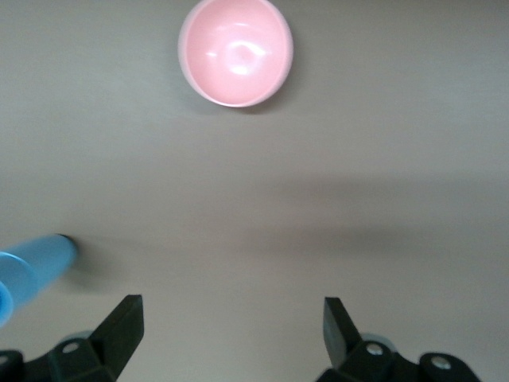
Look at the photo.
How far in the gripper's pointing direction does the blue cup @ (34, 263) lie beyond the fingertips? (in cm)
About 24.5 cm
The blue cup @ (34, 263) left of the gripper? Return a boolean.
True
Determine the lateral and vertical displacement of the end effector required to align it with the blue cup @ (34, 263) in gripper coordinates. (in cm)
28.7 cm left, 6.4 cm down
